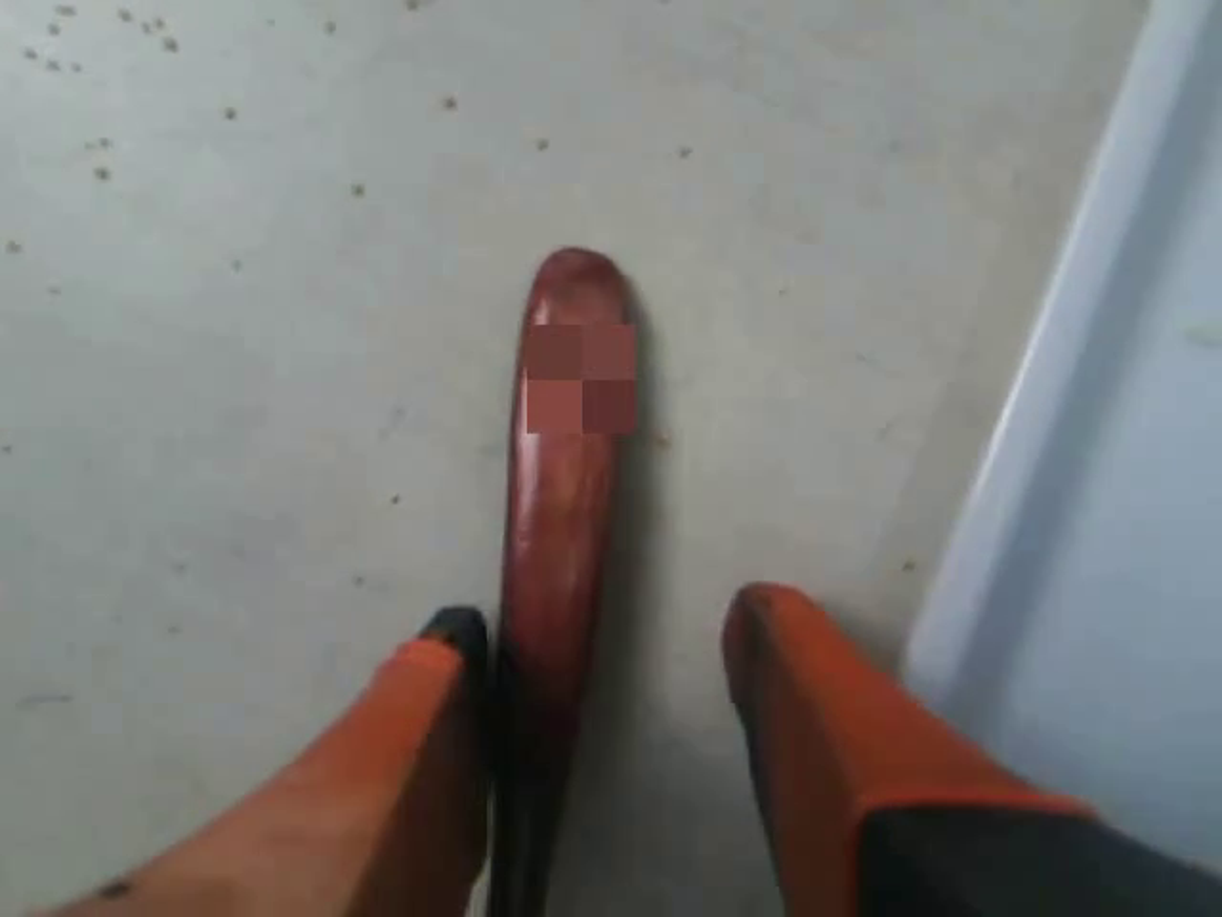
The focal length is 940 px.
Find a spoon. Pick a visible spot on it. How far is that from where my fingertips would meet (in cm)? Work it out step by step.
Where the fingertips would meet: pixel (620, 683), depth ≈ 12.0 cm
Spoon: pixel (568, 488), depth ≈ 11.0 cm
Ahead = object depth - fingertip depth = 11.0 - 12.0 = -1.0 cm
Right of the fingertips ≈ -0.6 cm
Down from the fingertips ≈ -2.6 cm
Straight-line distance = √(ahead² + right² + down²) = √((-1.0)² + (-0.6)² + (-2.6)²) = 2.8 cm
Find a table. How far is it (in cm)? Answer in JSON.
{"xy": [231, 287], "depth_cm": 12.5}
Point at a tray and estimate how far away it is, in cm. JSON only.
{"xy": [1079, 430], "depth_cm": 12.0}
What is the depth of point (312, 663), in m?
0.127
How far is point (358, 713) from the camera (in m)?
0.090
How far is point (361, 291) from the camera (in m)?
0.125
